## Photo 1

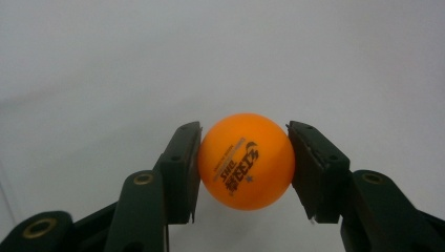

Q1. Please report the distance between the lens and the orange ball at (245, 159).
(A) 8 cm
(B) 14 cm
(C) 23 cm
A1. A

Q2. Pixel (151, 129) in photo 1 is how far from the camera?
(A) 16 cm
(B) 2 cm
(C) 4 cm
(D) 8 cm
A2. A

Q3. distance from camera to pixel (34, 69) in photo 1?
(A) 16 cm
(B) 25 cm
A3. A

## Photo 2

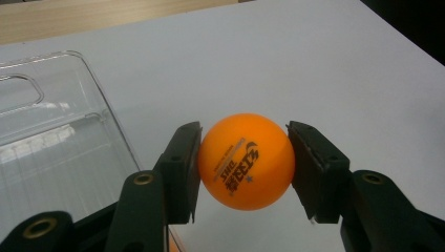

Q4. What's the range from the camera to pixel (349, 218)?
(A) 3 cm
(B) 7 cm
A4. B

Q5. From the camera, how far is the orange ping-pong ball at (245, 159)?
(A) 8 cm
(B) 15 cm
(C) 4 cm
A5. A

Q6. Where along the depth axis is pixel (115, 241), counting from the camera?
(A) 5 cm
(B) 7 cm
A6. A

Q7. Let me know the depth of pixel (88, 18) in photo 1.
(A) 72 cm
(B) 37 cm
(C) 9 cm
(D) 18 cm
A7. D

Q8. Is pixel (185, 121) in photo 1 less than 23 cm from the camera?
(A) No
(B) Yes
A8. B

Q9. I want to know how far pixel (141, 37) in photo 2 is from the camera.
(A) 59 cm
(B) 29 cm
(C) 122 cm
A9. B

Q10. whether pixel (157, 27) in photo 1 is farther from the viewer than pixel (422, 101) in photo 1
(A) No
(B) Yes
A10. A

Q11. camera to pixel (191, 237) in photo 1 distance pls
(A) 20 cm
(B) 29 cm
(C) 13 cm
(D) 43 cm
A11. C

